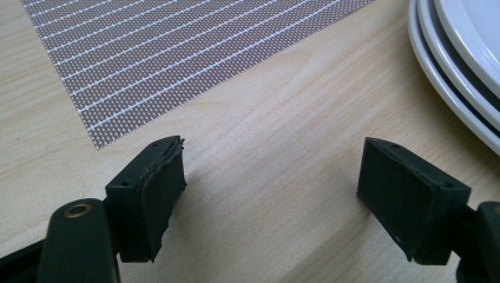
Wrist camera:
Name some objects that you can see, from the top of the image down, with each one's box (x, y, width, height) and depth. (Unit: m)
- white plate: [408, 0, 92, 154]; 0.118 m
- white plate: [417, 0, 83, 131]; 0.099 m
- brown striped placemat: [21, 0, 353, 149]; 0.138 m

